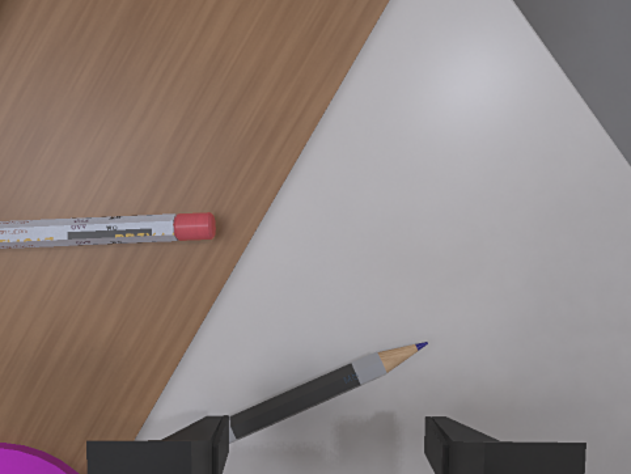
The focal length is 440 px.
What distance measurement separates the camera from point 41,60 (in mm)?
167

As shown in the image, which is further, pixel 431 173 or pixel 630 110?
pixel 630 110

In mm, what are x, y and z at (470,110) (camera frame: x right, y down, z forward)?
(62, -50, 177)

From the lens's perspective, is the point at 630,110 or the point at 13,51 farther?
the point at 630,110

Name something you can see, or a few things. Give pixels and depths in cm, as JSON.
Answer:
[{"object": "pencil", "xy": [318, 390], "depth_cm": 17.1}]

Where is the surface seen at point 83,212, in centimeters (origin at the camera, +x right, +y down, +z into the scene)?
(-9.0, -0.9, 17.0)

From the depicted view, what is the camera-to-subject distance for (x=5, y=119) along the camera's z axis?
0.549 feet

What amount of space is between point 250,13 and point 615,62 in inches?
13.64

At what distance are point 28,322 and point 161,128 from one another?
0.092 metres

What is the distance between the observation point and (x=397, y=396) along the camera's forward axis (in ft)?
0.597

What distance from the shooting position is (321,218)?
0.580 ft

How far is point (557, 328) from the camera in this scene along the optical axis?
0.183m

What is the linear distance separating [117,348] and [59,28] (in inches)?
4.92

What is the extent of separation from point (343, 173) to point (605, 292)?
0.388 feet

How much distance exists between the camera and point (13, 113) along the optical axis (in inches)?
6.58

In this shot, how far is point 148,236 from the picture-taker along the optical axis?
0.162 meters

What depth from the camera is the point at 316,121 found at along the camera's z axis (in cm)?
17.2
